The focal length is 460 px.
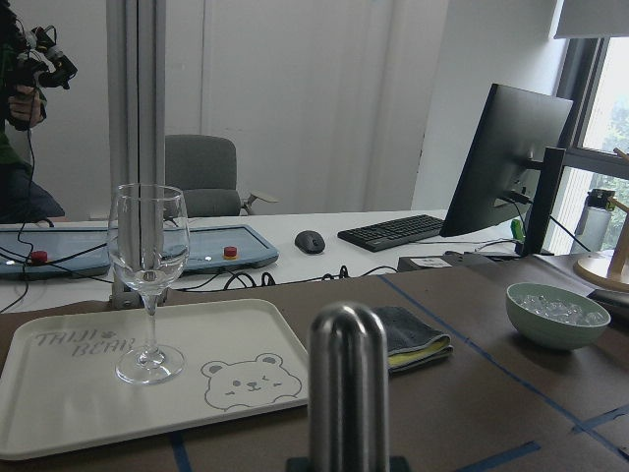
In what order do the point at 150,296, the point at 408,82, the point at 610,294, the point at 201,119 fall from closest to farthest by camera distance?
1. the point at 150,296
2. the point at 610,294
3. the point at 408,82
4. the point at 201,119

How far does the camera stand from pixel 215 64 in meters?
2.478

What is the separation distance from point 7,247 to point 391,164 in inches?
76.56

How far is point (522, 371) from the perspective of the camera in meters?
0.570

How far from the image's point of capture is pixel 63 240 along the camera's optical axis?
1.012 m

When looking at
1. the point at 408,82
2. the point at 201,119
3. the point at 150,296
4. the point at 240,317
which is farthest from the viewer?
the point at 201,119

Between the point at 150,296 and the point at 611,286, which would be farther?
the point at 611,286

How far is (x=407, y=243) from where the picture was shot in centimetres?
133.3

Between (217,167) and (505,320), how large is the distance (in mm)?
1756

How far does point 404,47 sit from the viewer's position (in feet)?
7.759

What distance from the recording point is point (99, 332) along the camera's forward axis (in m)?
0.544

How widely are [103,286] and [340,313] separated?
2.875 ft

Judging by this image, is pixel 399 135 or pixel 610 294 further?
pixel 399 135

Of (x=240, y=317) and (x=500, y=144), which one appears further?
(x=500, y=144)

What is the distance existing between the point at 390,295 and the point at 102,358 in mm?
429

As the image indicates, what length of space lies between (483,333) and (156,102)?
1.738ft

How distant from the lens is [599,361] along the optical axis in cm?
61.2

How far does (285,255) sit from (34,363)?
70.5 centimetres

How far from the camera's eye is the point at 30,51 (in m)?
1.078

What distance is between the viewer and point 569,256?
1.044 meters

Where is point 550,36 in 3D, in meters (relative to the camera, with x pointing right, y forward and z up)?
(1.279, 2.471, 1.095)

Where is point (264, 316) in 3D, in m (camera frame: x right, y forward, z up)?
(-0.069, 0.625, -0.106)

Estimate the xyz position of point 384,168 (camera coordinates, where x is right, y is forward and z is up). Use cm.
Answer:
(39.1, 256.5, 39.3)
